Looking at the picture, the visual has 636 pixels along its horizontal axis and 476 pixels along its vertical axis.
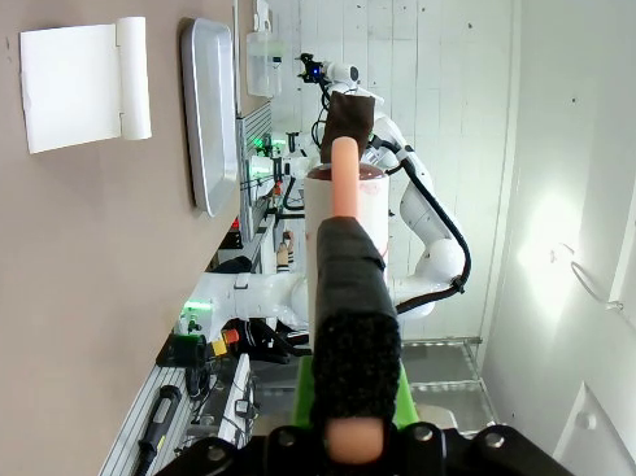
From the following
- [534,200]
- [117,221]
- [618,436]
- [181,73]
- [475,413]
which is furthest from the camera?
[475,413]

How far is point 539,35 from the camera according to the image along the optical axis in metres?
3.091

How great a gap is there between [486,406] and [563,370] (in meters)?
1.121

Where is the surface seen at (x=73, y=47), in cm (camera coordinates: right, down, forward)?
(-20.2, -15.7, 33.2)

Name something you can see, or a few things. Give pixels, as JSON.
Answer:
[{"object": "handle", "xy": [347, 210]}]

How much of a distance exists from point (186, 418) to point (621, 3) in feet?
9.188

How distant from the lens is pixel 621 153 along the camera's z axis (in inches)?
85.94

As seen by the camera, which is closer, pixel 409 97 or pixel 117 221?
pixel 117 221

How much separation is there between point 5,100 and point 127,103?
0.350ft

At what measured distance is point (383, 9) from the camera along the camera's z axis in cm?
353.7

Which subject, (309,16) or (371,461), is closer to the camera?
(371,461)

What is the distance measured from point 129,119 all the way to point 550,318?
10.772ft

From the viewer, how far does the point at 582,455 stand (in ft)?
7.888

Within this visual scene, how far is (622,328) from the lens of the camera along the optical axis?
2.159 meters

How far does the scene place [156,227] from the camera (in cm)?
64.3

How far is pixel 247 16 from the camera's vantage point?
2052mm

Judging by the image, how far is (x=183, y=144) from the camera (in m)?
0.755

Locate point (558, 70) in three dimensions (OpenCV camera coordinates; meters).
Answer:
(1.674, -1.153, 2.838)
